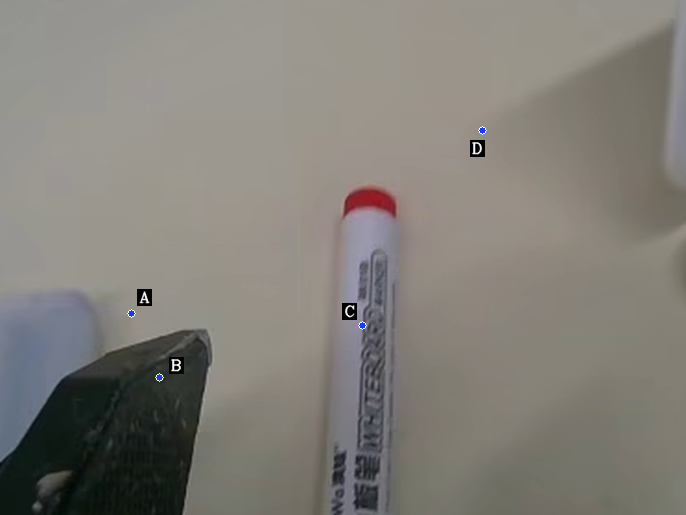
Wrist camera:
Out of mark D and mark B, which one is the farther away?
mark D
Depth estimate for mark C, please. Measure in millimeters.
169
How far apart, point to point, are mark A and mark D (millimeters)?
106
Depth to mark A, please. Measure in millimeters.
173
